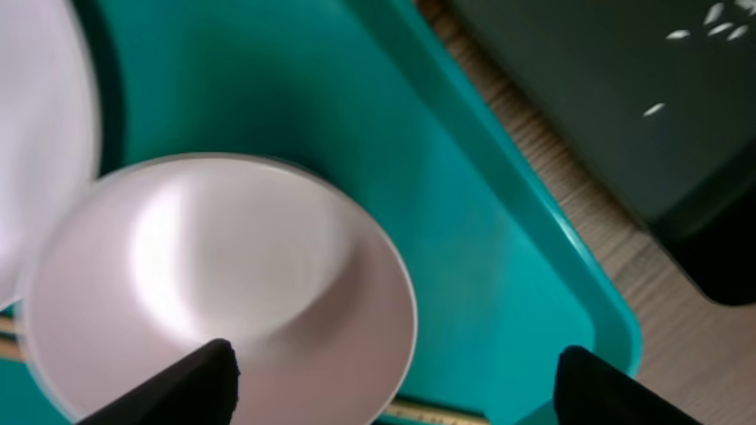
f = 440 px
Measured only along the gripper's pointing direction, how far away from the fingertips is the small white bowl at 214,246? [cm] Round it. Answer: 8 cm.
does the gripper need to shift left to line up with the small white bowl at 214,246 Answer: Yes.
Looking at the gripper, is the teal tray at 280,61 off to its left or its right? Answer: Left.
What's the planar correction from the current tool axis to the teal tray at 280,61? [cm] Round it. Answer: Left by 4 cm, then up by 5 cm.
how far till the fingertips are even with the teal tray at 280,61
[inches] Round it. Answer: 4 in.
